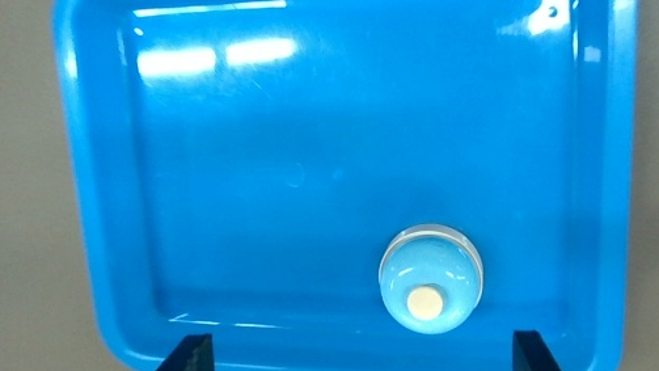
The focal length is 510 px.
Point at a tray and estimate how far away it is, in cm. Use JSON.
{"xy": [292, 105], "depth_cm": 31.9}
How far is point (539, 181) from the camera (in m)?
0.302
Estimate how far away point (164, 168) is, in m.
0.341
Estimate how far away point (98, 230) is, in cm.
32.2
